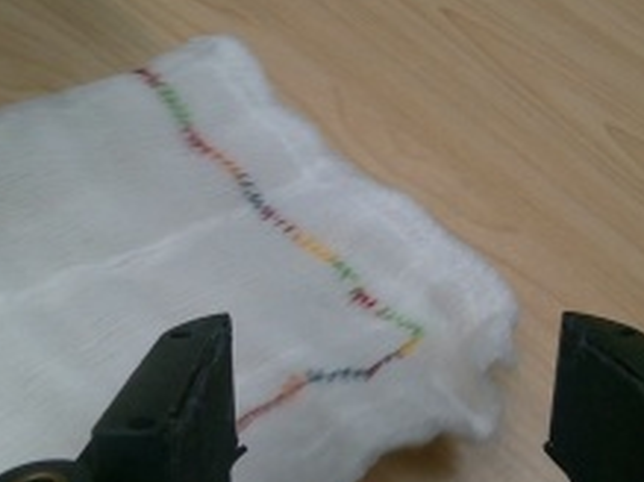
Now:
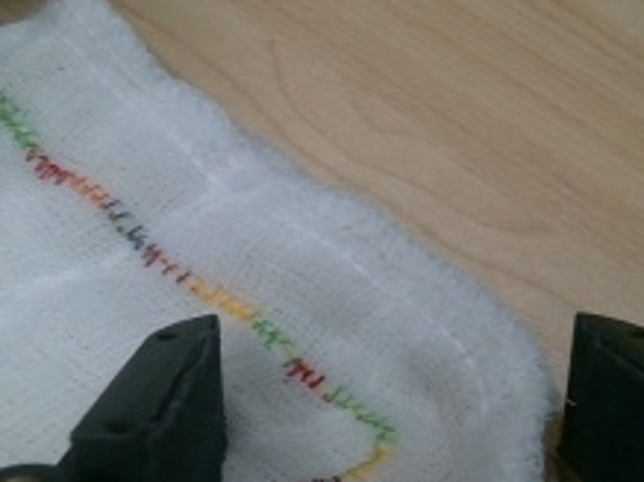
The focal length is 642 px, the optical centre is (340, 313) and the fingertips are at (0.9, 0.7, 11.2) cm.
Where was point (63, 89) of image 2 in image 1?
[212, 96]
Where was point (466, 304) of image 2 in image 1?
[467, 263]
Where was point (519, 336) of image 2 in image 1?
[498, 284]
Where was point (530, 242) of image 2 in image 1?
[504, 236]
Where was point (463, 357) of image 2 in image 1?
[464, 292]
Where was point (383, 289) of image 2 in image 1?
[417, 251]
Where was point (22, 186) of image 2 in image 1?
[181, 153]
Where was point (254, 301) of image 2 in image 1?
[334, 249]
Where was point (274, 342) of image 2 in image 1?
[347, 276]
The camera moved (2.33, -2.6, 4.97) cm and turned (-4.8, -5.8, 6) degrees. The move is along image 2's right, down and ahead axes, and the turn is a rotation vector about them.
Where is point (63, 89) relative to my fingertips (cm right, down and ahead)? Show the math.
Match in image 1: (212, 96)
Lens distortion: small
With the camera's turn undone = (212, 96) rotated by (4.8, 5.8, -6) degrees = (250, 50)
Disparity in x = 250 - 63 = 187 px
Pixels from centre = 250 - 340 = -90 px
Depth = (focal length × move right - pixels from centre × move ahead) / disparity = (642 × 2.33 - (-90) × 4.97) / 187 = (1495.86 - (-447.3)) / 187 = 1943.16 / 187 = 10.4 cm
Right of the camera = (x - centre x) × depth / focal length = (63 - 340) × 10.4 / 642 = -4.5 cm
Down from the camera = (y - centre y) × depth / focal length = (89 - 313) × 10.4 / 642 = -3.6 cm
From the fingertips = (right, down, depth) - fingertips = (-4.5, -3.6, 10.4) - (0.9, 0.7, 11.2) = (-5.4, -4.3, -0.8) cm
Would the fingertips close on that exact spot? no
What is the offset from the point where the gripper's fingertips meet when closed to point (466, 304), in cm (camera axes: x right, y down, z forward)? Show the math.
Match in image 1: (467, 263)
Lens distortion: small
With the camera's turn undone = (467, 263) rotated by (4.8, 5.8, -6) degrees = (529, 189)
Disparity in y = 189 - 304 = -115 px
Pixels from centre = 189 - 313 = -124 px
Depth = (focal length × move down - pixels from centre × move ahead) / disparity = (642 × (-2.6) - (-124) × 4.97) / (-115) = (-1669.2 - (-616.28)) / (-115) = -1052.92 / (-115) = 9.2 cm
Right of the camera = (x - centre x) × depth / focal length = (466 - 340) × 9.2 / 642 = 1.8 cm
Down from the camera = (y - centre y) × depth / focal length = (304 - 313) × 9.2 / 642 = -0.1 cm
From the fingertips = (right, down, depth) - fingertips = (1.8, -0.1, 9.2) - (0.9, 0.7, 11.2) = (0.9, -0.8, -2.0) cm
Would the fingertips close on that exact spot? maybe
